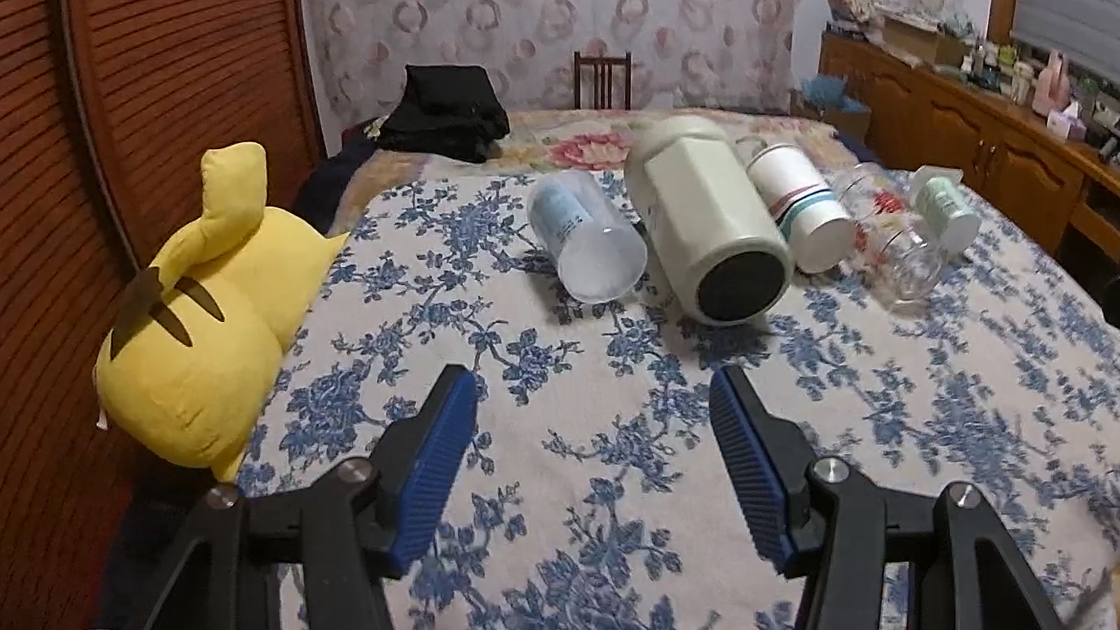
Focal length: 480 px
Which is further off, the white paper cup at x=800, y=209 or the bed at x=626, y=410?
the white paper cup
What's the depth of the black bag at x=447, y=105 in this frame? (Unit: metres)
around 1.155 m
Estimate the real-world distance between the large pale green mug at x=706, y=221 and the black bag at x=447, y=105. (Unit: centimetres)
around 106.0 cm
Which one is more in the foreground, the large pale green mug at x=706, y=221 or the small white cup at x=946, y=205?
the large pale green mug
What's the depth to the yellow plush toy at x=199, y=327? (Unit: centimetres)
around 39.3 cm
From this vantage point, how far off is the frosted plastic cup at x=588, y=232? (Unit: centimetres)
around 28.1 cm
